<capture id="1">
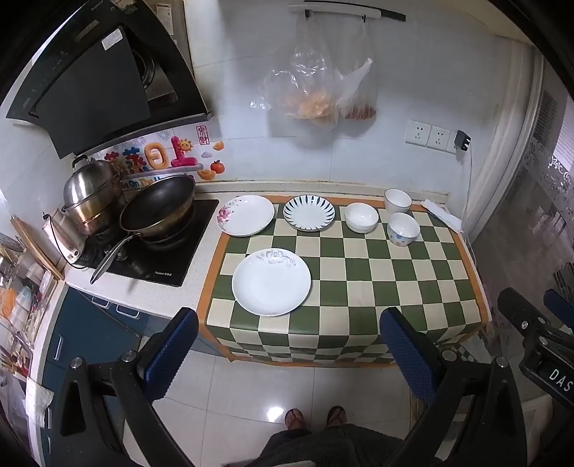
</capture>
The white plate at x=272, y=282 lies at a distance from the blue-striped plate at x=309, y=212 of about 30.3 cm.
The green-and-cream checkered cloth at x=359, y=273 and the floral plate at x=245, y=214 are 43.8 cm apart.
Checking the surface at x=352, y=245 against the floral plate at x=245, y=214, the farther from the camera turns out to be the floral plate at x=245, y=214.
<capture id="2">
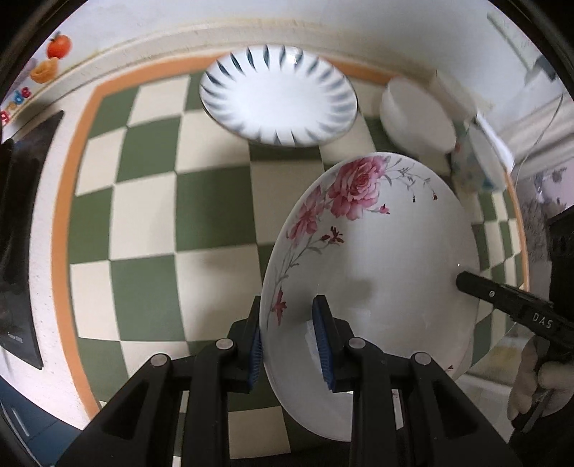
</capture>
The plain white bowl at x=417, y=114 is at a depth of 20.9 cm.
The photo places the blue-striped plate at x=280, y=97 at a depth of 22.7 cm.
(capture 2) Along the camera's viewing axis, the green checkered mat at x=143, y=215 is 18.1 cm out.
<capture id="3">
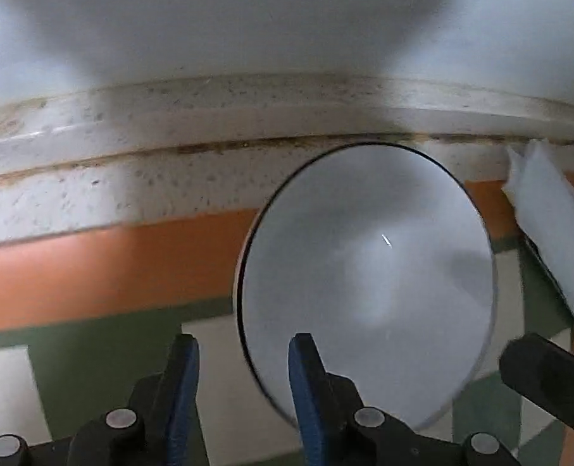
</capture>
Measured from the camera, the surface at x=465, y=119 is 23.1 cm away.
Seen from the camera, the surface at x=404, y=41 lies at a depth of 16.2 cm.
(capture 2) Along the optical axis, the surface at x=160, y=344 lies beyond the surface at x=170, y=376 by 10.5 cm.
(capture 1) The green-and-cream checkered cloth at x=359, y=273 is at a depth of 59.4 cm.
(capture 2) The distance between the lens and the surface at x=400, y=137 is 22.5 cm.
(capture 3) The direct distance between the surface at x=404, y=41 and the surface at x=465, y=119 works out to 9.4 cm.
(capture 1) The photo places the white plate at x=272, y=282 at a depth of 58.9 cm.
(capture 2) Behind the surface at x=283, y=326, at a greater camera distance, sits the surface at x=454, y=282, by 3.1 cm.
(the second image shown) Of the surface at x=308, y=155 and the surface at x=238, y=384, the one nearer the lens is the surface at x=238, y=384.
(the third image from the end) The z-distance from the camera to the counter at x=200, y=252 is 67.3 cm.
